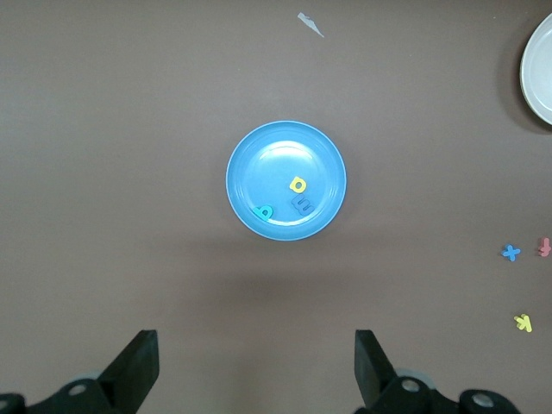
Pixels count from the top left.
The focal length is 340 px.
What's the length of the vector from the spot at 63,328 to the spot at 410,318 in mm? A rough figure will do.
Approx. 638mm.

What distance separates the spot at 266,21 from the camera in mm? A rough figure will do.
Approx. 539mm.

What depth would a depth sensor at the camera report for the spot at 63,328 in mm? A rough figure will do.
Approx. 615mm.

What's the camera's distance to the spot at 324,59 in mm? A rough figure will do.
Approx. 545mm.

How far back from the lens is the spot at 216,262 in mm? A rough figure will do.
Approx. 593mm.

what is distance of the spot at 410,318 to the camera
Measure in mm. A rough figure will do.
Approx. 601mm.

